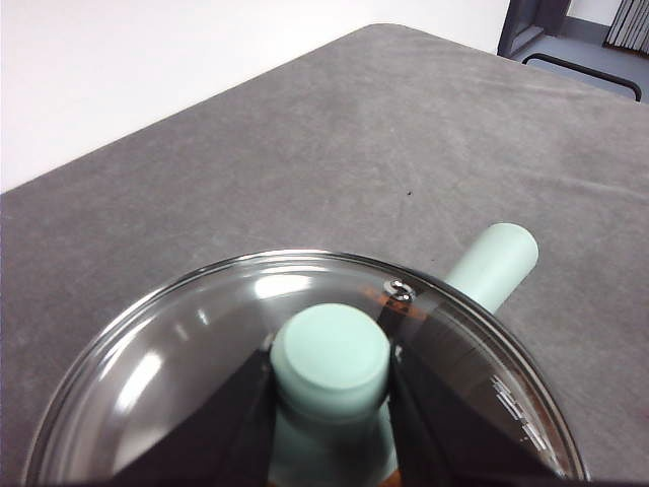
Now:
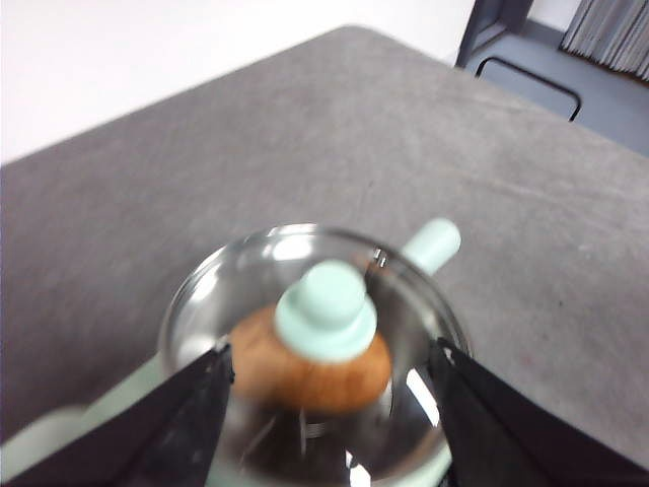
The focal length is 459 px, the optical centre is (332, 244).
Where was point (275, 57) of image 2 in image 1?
[293, 63]
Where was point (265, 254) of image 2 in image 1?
[257, 294]
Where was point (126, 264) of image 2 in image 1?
[112, 310]
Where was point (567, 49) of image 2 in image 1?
[613, 43]
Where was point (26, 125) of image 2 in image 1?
[9, 155]
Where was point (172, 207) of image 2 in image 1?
[172, 237]
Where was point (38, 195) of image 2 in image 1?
[19, 233]
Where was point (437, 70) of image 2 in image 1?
[478, 61]
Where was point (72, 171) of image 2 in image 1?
[60, 204]
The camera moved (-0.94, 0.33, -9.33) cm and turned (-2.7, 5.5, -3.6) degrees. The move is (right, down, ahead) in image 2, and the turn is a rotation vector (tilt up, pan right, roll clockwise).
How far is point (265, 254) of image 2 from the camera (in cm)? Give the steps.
In image 1: (257, 294)
Lens distortion: small
With the camera's turn undone = (257, 294) rotated by (2.7, -5.5, 3.6) degrees = (209, 267)
Shift in x = 209 − 265 = -56 px
Pixels from centre = 209 − 332 = -123 px
Depth = (focal length × move right − pixels from centre × move ahead) / shift = (459 × (-0.94) − (-123) × (-9.33)) / (-56) = (-431.46 − 1147.59) / (-56) = -1579.05 / (-56) = 28.2 cm
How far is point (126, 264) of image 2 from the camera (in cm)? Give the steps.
In image 1: (112, 310)
Lens distortion: small
With the camera's turn undone = (112, 310) rotated by (2.7, -5.5, 3.6) degrees = (53, 275)
Shift in x = 53 − 126 = -73 px
Pixels from centre = 53 − 332 = -279 px
Depth = (focal length × move right − pixels from centre × move ahead) / shift = (459 × (-0.94) − (-279) × (-9.33)) / (-73) = (-431.46 − 2603.07) / (-73) = -3034.53 / (-73) = 41.6 cm
